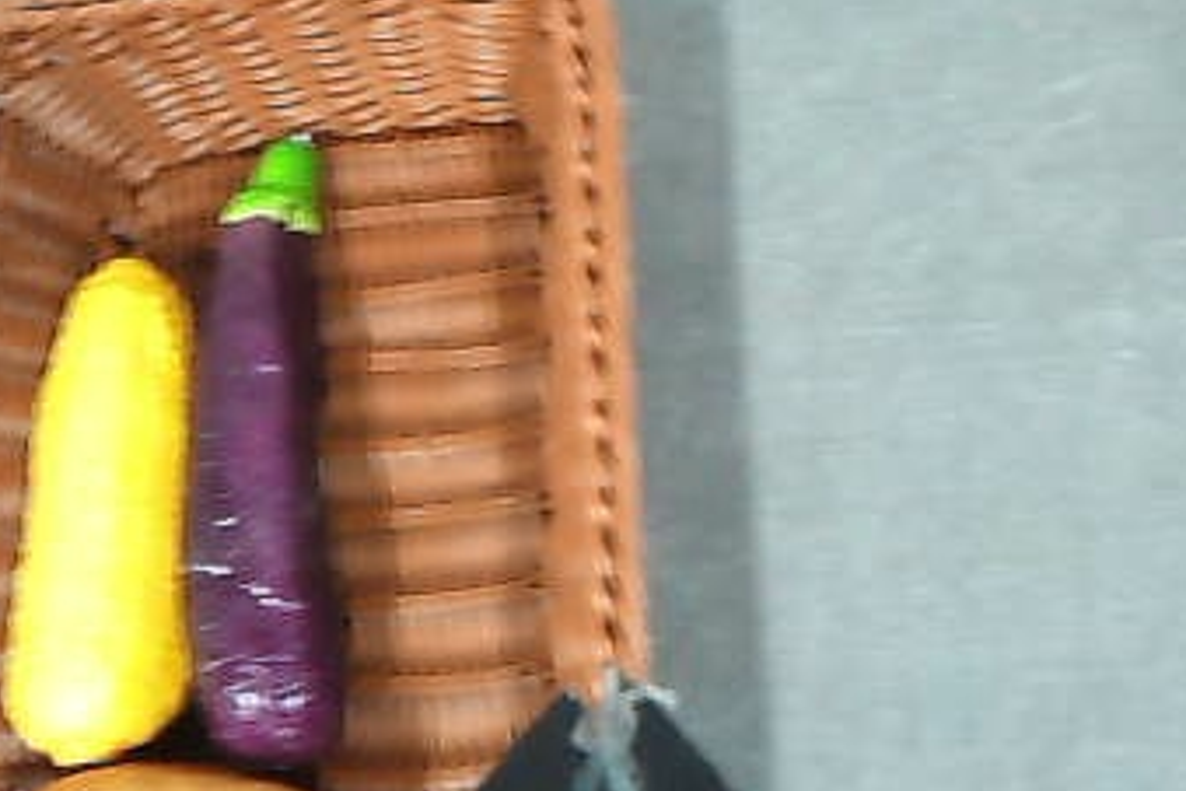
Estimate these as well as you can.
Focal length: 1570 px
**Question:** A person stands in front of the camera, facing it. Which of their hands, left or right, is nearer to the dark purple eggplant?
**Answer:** right

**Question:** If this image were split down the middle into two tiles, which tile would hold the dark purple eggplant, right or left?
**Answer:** left

